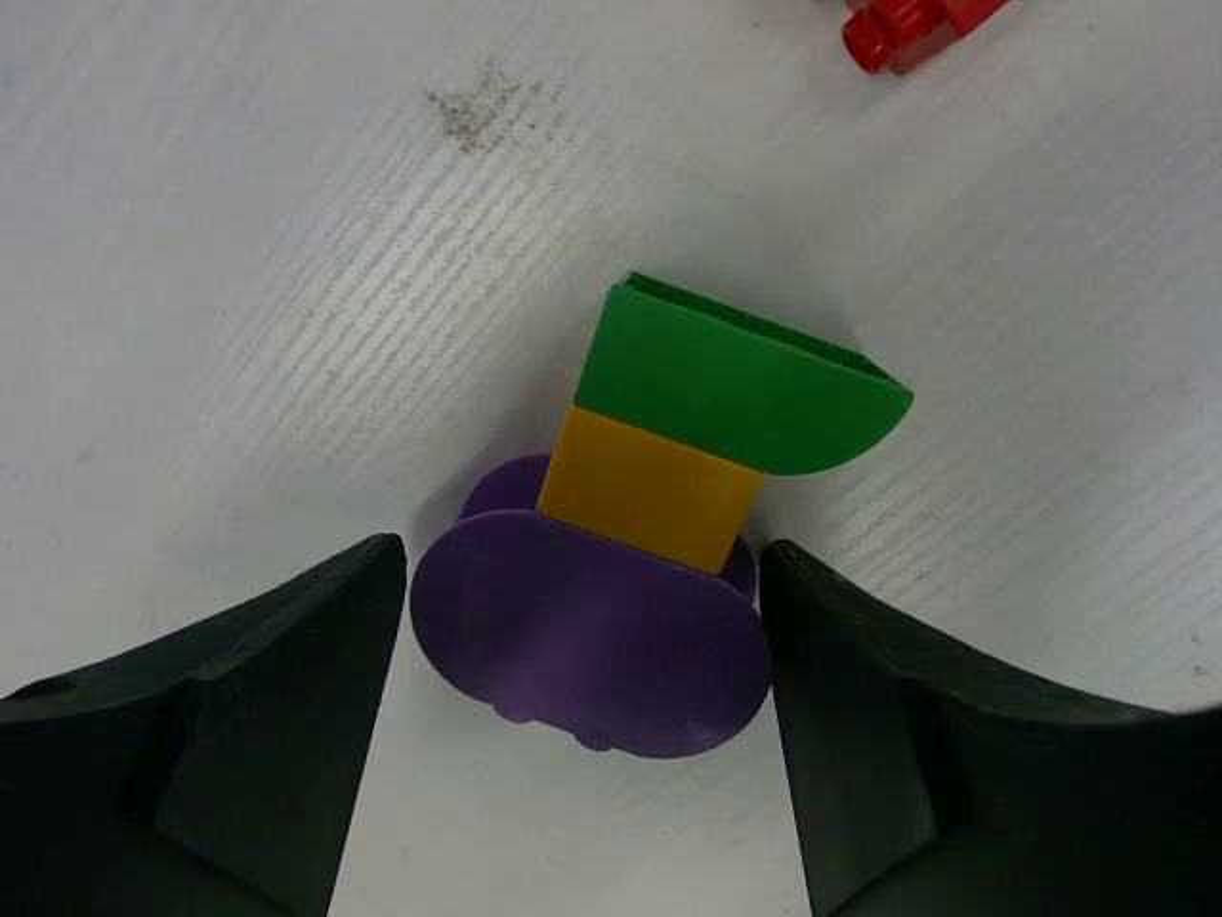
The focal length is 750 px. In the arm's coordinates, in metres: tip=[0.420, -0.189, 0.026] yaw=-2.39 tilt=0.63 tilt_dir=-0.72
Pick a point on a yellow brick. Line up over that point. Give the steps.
Yellow brick: pixel (646, 491)
Where the gripper would land: (575, 554)
Error right in the image ≈ 0.014 m
Error up in the image ≈ 0.021 m
Image right, in the arm's axes = (cos(yaw), sin(yaw)) = (cos(-2.39), sin(-2.39)) = (-0.731, -0.683)
Image up, in the arm's axes = (-sin(yaw), cos(yaw)) = (0.683, -0.731)
Move = error right × image right + error up × image up = 0.014 × (-0.731, -0.683) + 0.021 × (0.683, -0.731) = (0.004, -0.025) m
Target = tip + move = (0.420, -0.189) + (0.004, -0.025) = (0.424, -0.214) m
Distance to move = √(0.004² + (-0.025)²) = 0.025 m
Already lined up (within 0.02 m)? 0.025 ≥ 0.02, so no
